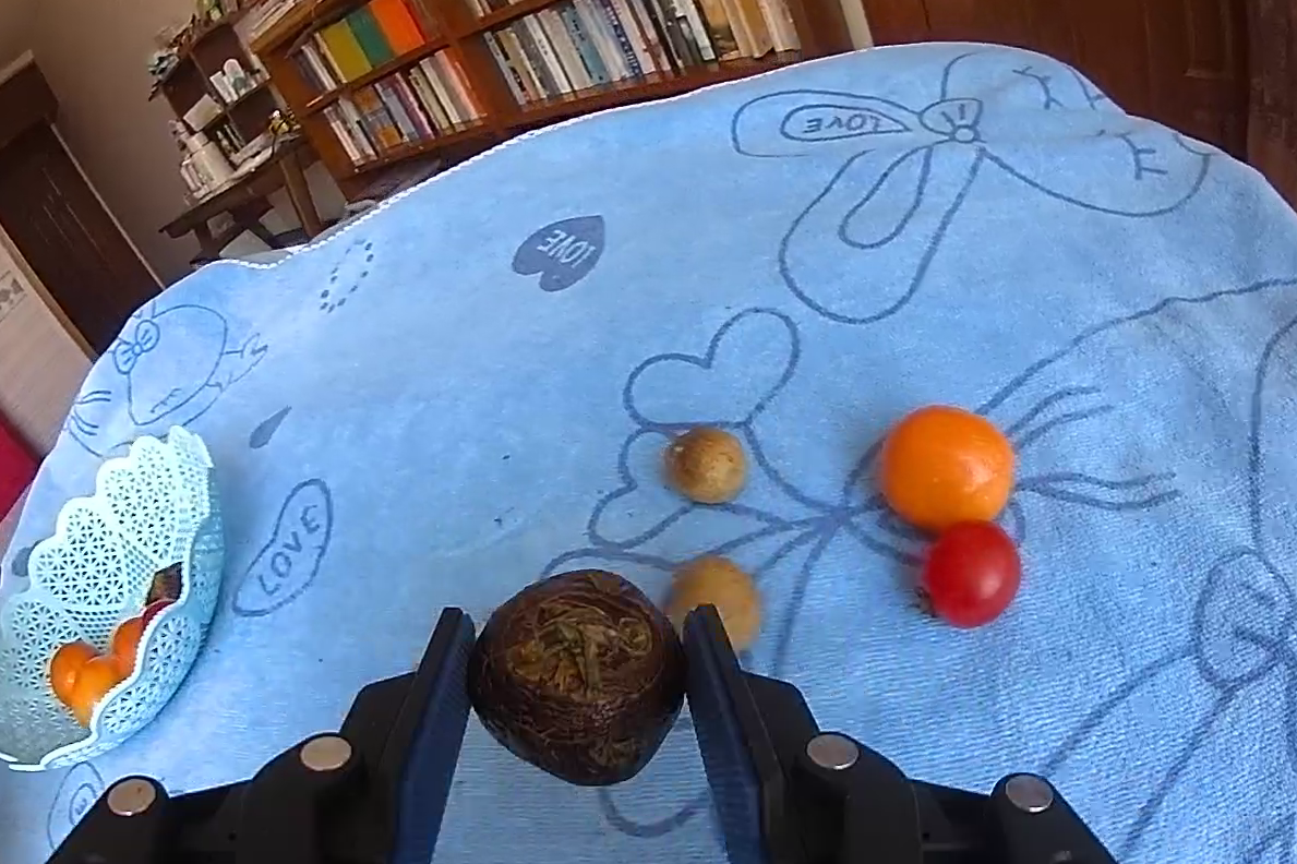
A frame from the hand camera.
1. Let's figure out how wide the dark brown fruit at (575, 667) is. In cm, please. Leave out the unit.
3.5
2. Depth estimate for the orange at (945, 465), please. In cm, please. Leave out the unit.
16.9
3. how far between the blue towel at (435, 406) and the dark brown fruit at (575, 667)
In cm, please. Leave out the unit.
24.8
